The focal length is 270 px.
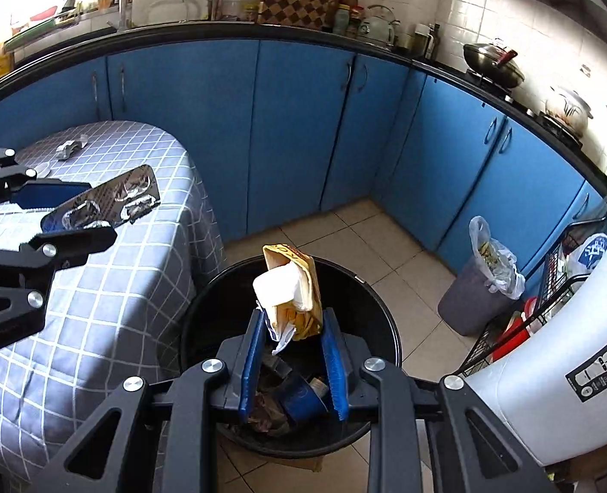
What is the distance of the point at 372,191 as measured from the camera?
1354 mm

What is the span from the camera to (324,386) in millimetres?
396

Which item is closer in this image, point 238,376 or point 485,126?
point 238,376

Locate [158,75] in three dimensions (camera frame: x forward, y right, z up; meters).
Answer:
(0.432, -0.319, 0.386)

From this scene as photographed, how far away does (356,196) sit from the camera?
131.3 centimetres

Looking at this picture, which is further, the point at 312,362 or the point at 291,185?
the point at 291,185

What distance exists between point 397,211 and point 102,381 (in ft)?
4.327

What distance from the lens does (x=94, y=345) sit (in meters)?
0.130

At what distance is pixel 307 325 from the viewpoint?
10.5 centimetres

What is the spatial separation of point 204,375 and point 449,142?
3.711 feet

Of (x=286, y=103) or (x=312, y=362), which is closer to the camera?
(x=312, y=362)

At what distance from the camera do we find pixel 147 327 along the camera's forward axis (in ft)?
0.561

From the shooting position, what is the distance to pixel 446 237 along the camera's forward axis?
1.075 m

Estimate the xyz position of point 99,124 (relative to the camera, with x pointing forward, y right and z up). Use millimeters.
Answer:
(366, -401, 246)

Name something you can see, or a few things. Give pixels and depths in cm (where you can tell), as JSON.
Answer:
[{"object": "blue cup", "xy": [298, 399], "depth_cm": 35.5}, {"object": "white container", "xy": [562, 386]}, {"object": "black bin", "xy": [391, 330], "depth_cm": 26.1}]

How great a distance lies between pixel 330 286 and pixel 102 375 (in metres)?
0.264

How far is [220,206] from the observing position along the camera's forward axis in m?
0.829

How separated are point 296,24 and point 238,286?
1128mm
